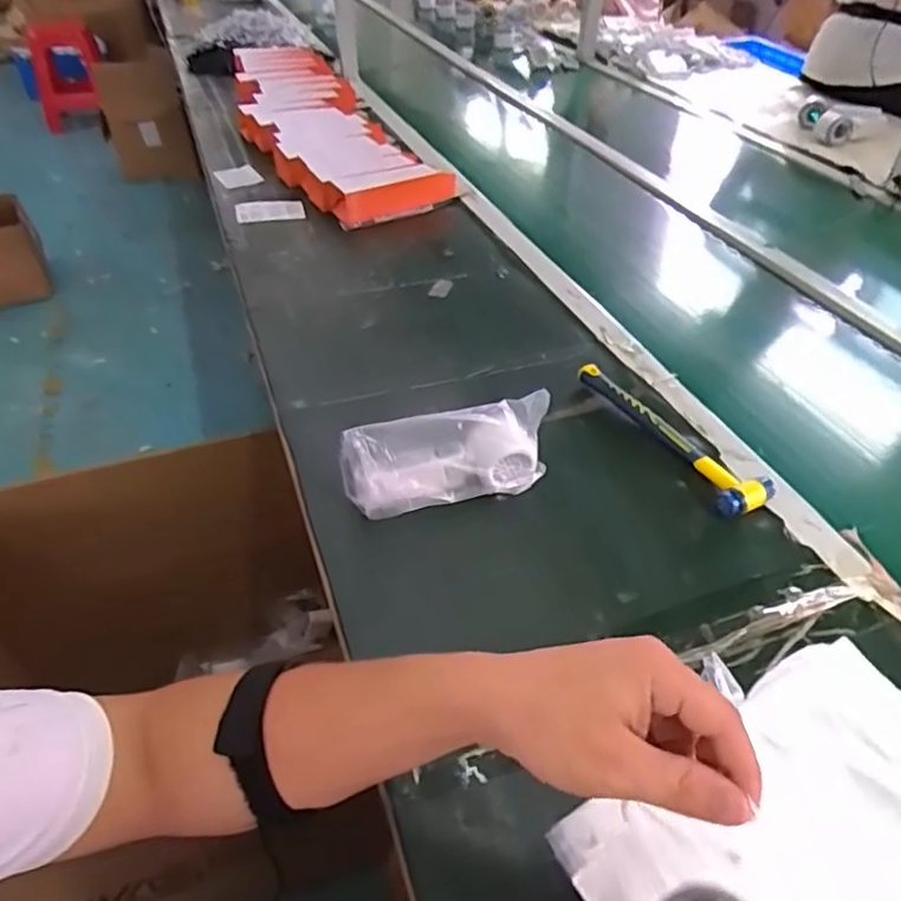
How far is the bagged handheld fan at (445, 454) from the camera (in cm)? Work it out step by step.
Edges: (341, 480), (538, 440)
Actual span parallel to the image plane: about 18.4 cm
Apparent span = sqrt((538 - 341)^2 + (480 - 440)^2) = 201 px
Focal length: about 690 px
Distance from the camera = focal length * actual span / apparent span = 690 * 18.4 / 201 = 63.2 cm
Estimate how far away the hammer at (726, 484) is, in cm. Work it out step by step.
Edges: (577, 373), (769, 500)
Actual span parallel to the image plane: about 23.6 cm
Apparent span = sqrt((769 - 577)^2 + (500 - 373)^2) = 230 px
Distance from the camera = focal length * actual span / apparent span = 690 * 23.6 / 230 = 70.8 cm
